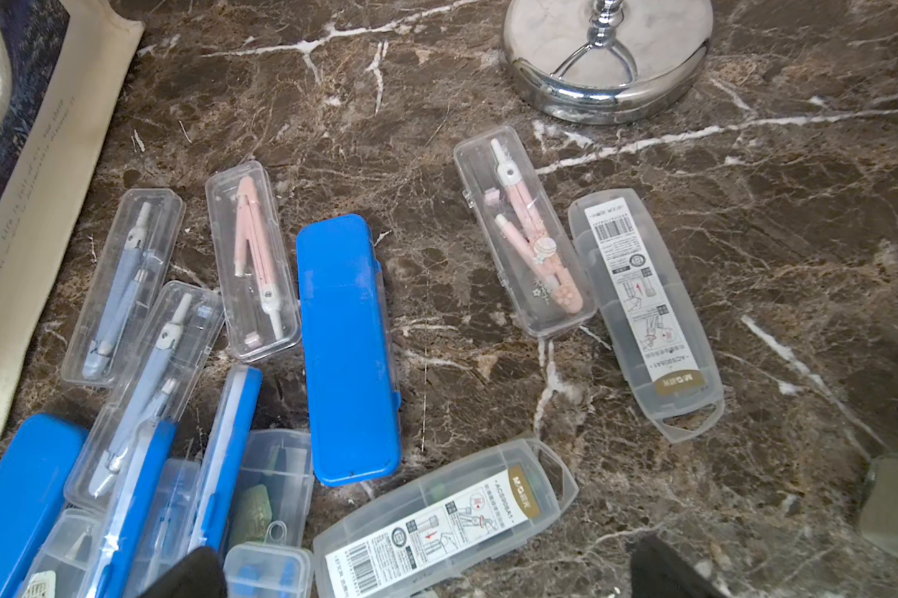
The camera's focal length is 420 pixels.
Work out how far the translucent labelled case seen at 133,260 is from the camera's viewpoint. Around 29.9cm
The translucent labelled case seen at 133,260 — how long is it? Around 13.9cm
